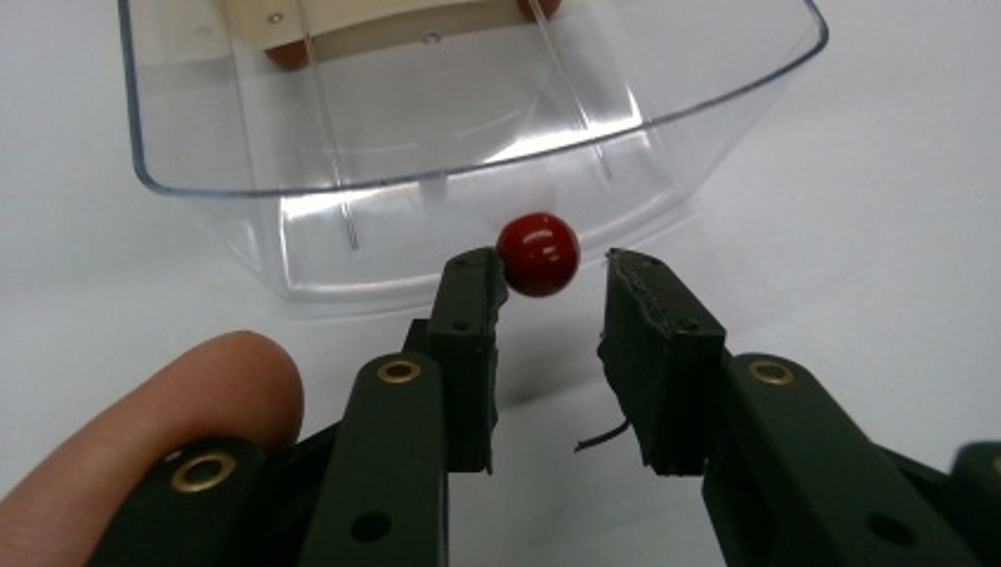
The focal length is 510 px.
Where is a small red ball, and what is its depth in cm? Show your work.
Position in the image: (537, 242)
Edges: (528, 215), (552, 294)
Apparent span = √((552 − 528)² + (294 − 215)²) = 83 px
Actual span ≈ 1.6 cm
Distance = focal length × actual span ÷ apparent span = 510 × 1.6 ÷ 83 = 9.8 cm
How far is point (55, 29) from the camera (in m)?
0.20
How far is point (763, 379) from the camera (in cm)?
6.9
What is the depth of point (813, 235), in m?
0.15
